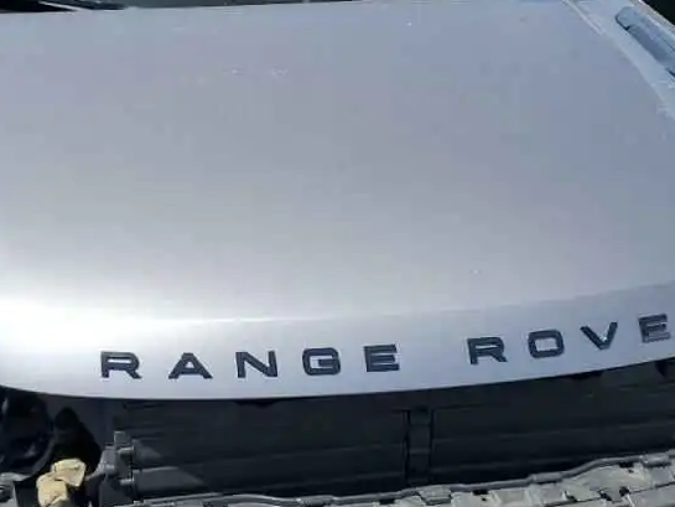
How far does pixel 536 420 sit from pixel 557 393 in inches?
2.2

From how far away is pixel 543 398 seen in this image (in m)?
2.05

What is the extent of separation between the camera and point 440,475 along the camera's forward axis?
6.68 ft

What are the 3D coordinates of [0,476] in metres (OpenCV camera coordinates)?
(-0.52, 0.34, 1.93)

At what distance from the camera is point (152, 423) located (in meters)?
1.91

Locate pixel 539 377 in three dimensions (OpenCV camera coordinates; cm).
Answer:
(30, 19, 197)

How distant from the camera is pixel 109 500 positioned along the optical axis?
75.6 inches

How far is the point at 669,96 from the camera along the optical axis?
2.66 m

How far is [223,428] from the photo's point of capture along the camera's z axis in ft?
6.37

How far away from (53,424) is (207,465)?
0.81ft

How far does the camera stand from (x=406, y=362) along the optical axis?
1.91 meters

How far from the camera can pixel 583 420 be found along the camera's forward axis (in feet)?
6.87

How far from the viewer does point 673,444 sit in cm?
218

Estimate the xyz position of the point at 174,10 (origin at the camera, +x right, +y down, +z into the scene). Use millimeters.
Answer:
(-358, -532, 2755)
